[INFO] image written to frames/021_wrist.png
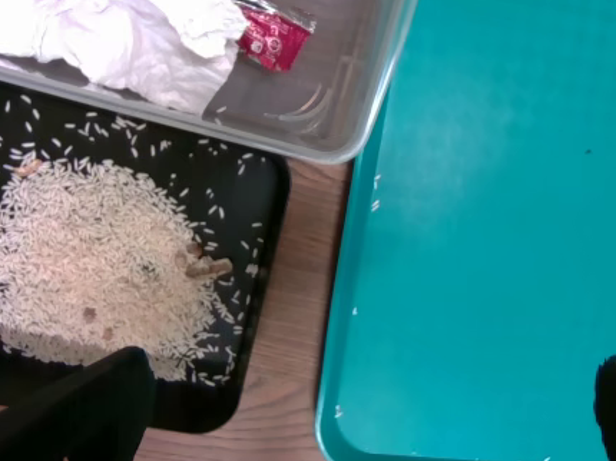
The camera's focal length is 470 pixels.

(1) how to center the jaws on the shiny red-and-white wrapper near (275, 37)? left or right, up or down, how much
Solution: 5.8cm left / 4.4cm up
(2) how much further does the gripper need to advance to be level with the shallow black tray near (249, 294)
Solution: about 19.0cm
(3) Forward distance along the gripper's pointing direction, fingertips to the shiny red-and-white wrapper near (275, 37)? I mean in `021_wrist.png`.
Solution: about 21.1cm
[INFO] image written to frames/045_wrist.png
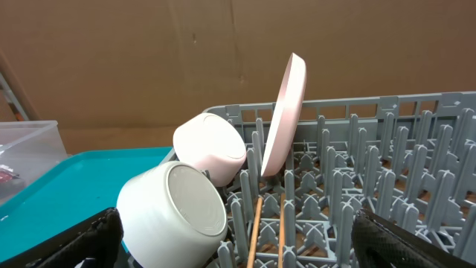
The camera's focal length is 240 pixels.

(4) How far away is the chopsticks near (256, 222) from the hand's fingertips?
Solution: about 23.0cm
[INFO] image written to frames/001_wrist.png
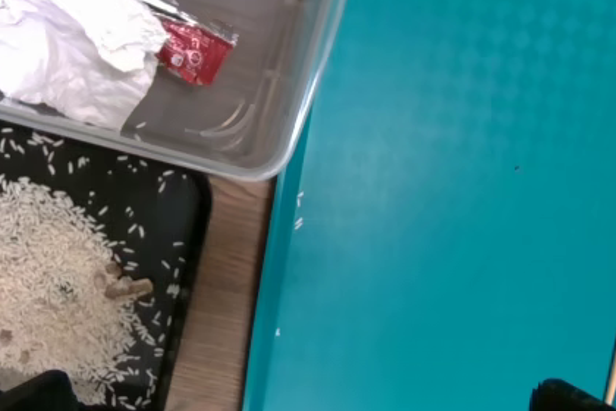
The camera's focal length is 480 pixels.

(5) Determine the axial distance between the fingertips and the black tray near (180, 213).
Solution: about 21.3cm
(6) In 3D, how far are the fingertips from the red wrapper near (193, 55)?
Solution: about 22.2cm
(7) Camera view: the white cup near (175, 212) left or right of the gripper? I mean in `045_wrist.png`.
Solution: left
